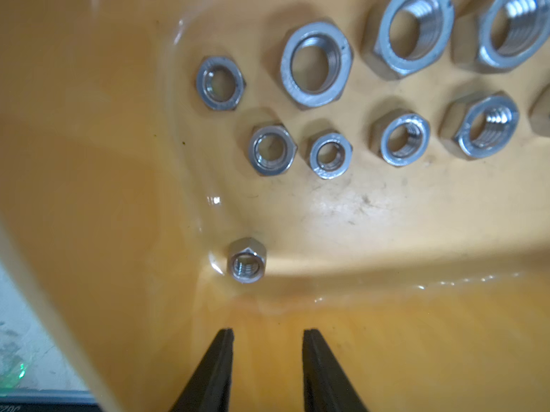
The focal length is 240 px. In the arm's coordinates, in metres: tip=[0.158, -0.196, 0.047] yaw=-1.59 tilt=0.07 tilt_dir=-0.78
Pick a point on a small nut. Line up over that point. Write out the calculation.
Small nut: at (246, 261)
Going straight down, the gripper lands at: (267, 270)
Error right in the picture ≈ -0.011 m
Error up in the picture ≈ 0.007 m
Picture right, in the arm's axes = (cos(yaw), sin(yaw)) = (cos(-1.59), sin(-1.59)) = (-0.019, -1.000)
Picture up, in the arm's axes = (-sin(yaw), cos(yaw)) = (1.000, -0.019)
Move = error right · picture right + error up · picture up = -0.011 · (-0.019, -1.000) + 0.007 · (1.000, -0.019) = (0.007, 0.011) m
Target = tip + move = (0.158, -0.196) + (0.007, 0.011) = (0.165, -0.185) m
Length of the move = √(0.007² + 0.011²) = 0.013 m
Already lined up (within 0.02 m)? 0.013 < 0.02, so yes
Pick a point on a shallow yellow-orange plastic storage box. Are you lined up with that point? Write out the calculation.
Shallow yellow-orange plastic storage box: at (448, 266)
Going straight down, the gripper lands at: (267, 270)
Error right in the picture ≈ 0.106 m
Error up in the picture ≈ -0.002 m
Picture right, in the arm's axes = (cos(yaw), sin(yaw)) = (cos(-1.59), sin(-1.59)) = (-0.019, -1.000)
Picture up, in the arm's axes = (-sin(yaw), cos(yaw)) = (1.000, -0.019)
Move = error right · picture right + error up · picture up = 0.106 · (-0.019, -1.000) + (-0.002) · (1.000, -0.019) = (-0.004, -0.106) m
Target = tip + move = (0.158, -0.196) + (-0.004, -0.106) = (0.154, -0.302) m
Length of the move = √((-0.004)² + (-0.106)²) = 0.106 m
Lined up (within 0.02 m)? 0.106 ≥ 0.02, so no
